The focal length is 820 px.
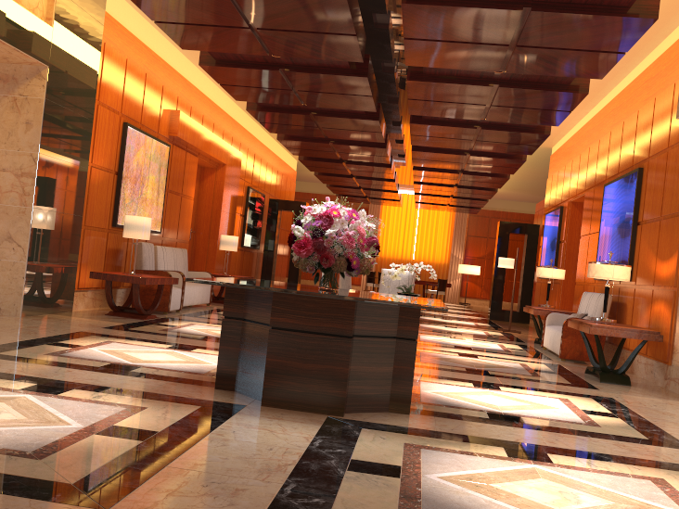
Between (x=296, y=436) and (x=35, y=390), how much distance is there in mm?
1611

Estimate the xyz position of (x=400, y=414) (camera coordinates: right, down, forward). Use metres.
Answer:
(0.39, 1.04, 5.36)

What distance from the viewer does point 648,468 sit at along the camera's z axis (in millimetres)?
4565

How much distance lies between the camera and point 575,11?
714 centimetres

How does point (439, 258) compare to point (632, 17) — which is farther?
point (439, 258)

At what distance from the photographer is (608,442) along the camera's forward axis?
522 centimetres

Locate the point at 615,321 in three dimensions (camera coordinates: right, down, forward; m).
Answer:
(3.04, 0.74, 9.22)

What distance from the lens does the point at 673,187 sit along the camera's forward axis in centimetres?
925

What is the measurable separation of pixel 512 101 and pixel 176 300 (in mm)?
5287

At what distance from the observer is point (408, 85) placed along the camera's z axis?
1044cm

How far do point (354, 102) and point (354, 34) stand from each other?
11.0 feet

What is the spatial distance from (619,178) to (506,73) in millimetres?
2943

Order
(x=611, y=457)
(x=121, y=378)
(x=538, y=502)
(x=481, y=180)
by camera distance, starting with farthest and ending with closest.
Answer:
(x=481, y=180), (x=121, y=378), (x=611, y=457), (x=538, y=502)

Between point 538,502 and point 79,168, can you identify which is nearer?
point 538,502

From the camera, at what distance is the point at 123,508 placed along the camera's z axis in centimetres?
281

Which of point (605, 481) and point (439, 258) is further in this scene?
point (439, 258)

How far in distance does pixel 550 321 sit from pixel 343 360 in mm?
8044

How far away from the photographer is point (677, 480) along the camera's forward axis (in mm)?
4340

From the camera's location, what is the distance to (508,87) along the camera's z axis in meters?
10.0

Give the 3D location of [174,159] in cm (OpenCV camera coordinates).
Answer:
(-276, -160, 1369)

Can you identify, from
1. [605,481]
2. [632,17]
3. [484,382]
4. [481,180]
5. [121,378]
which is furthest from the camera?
[481,180]

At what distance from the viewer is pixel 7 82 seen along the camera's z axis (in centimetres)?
883

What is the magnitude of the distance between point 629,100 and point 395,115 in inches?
236
